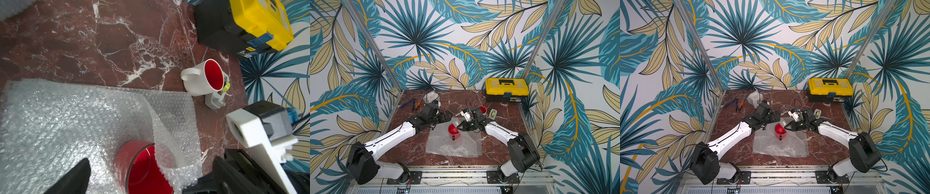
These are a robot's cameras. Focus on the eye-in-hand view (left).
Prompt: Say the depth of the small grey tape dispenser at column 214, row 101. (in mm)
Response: 398

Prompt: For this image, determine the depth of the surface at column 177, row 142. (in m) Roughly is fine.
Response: 0.33

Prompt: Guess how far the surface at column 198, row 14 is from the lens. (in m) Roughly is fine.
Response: 0.46

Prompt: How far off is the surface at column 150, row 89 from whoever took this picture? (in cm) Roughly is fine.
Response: 32

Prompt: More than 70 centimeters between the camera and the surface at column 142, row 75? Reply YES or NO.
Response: NO

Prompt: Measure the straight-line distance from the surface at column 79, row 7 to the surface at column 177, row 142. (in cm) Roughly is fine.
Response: 37

